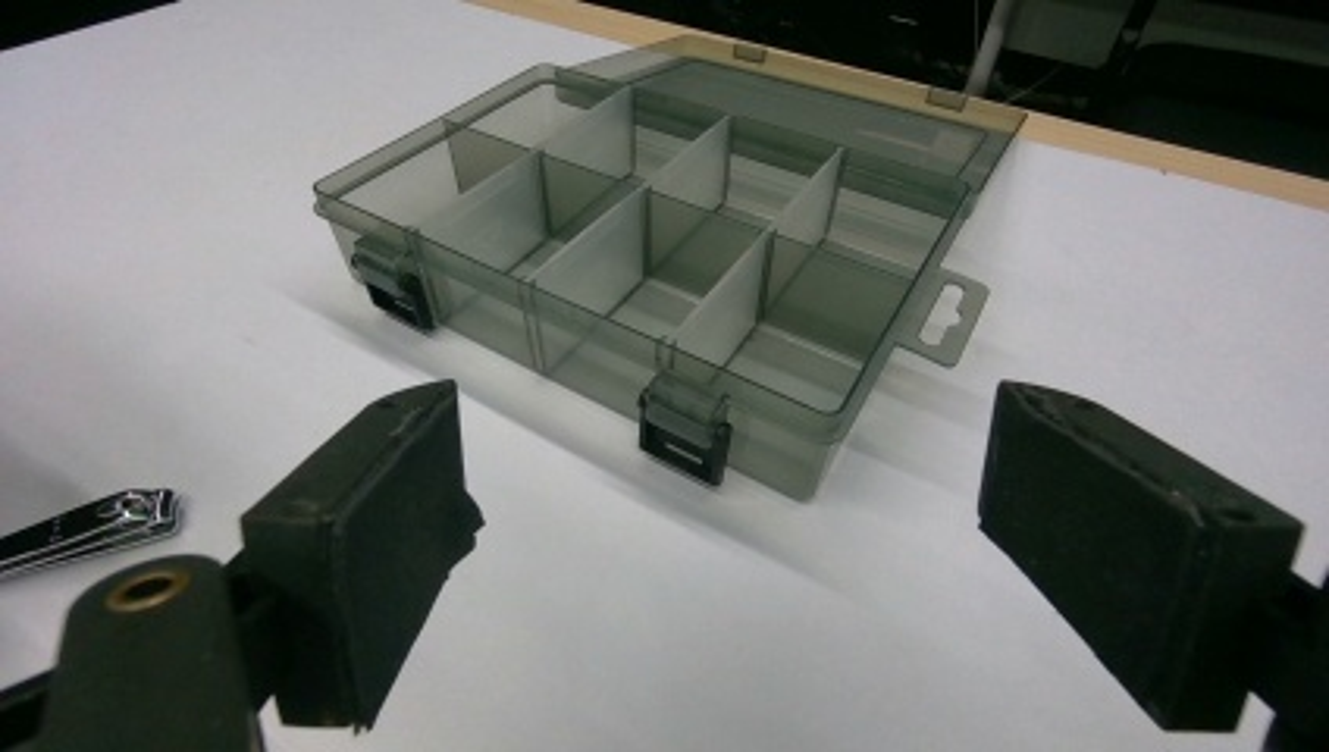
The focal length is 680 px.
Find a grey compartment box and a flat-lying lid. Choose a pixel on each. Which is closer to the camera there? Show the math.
Grey compartment box: pixel (672, 217), depth ≈ 23.9 cm
Flat-lying lid: pixel (945, 133), depth ≈ 34.6 cm
Depths: 23.9 < 34.6
Closer: grey compartment box
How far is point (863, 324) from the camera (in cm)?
22.3
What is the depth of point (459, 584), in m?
0.179
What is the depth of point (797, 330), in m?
0.240
